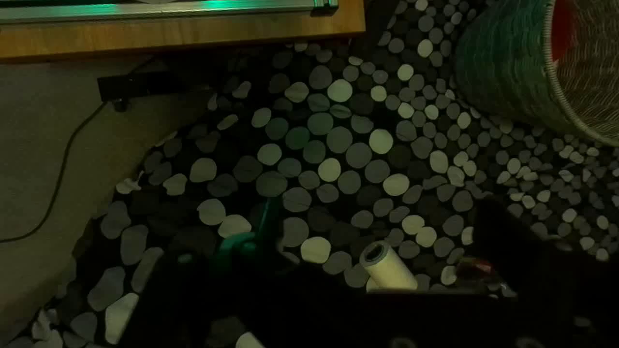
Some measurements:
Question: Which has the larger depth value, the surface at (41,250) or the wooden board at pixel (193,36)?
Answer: surface at (41,250)

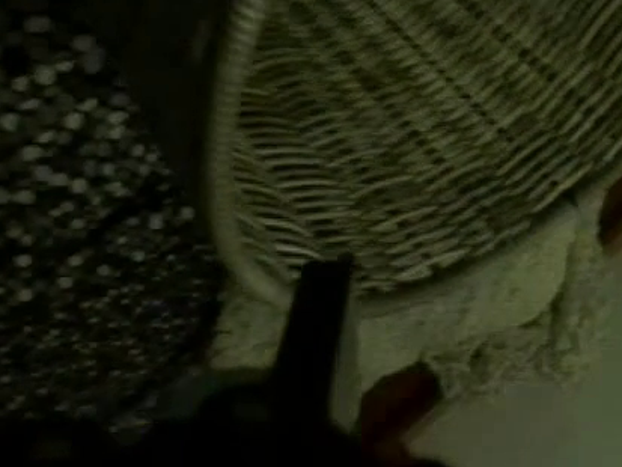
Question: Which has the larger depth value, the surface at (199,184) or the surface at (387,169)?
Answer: surface at (387,169)

